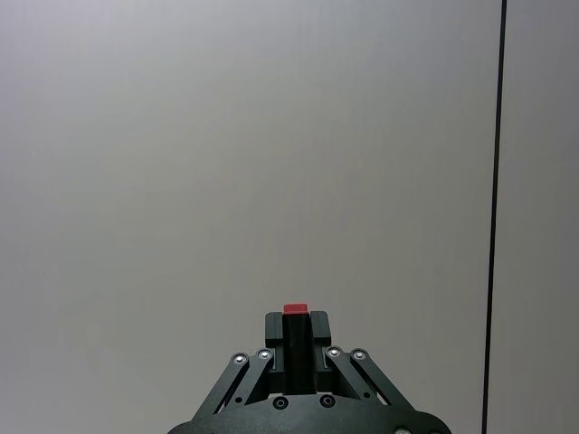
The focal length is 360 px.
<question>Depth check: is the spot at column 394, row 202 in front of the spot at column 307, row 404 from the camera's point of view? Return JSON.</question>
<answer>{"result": false}</answer>
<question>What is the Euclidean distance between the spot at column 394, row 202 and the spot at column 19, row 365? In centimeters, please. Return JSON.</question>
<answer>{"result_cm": 51.4}</answer>
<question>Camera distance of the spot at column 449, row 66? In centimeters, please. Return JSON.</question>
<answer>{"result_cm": 34.5}</answer>
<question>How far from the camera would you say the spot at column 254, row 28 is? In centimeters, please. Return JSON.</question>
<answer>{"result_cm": 39.3}</answer>
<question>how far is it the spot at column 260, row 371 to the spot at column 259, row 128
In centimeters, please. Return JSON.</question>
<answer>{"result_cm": 30.6}</answer>
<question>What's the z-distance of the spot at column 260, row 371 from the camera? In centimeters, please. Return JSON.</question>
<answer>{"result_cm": 12.6}</answer>
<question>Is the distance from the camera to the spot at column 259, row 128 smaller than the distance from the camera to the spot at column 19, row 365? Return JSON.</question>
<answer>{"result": true}</answer>
